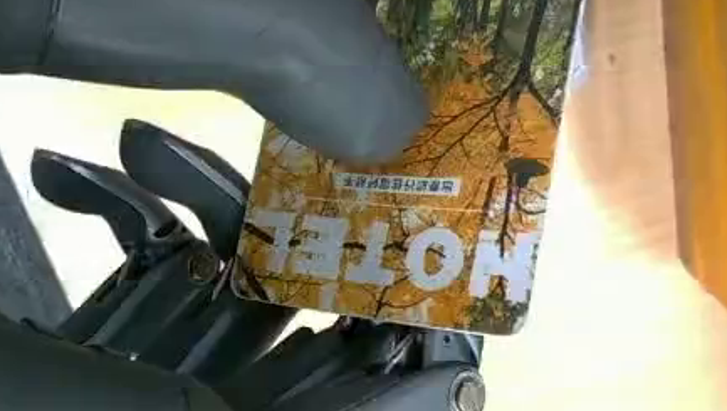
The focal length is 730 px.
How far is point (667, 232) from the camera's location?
29.8 cm

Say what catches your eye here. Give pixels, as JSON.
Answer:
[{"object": "card", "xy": [474, 123]}]

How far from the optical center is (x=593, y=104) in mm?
274

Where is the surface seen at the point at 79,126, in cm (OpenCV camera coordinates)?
(-9.7, -2.7, 25.8)

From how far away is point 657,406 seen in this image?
0.330 meters

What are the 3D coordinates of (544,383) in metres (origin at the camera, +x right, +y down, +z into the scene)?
(0.081, 0.080, 0.317)

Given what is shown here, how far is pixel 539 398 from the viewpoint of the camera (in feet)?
1.047

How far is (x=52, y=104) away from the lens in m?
0.256

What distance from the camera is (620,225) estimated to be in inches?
11.57

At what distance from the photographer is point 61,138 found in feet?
0.850

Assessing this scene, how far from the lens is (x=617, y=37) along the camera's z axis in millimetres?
265
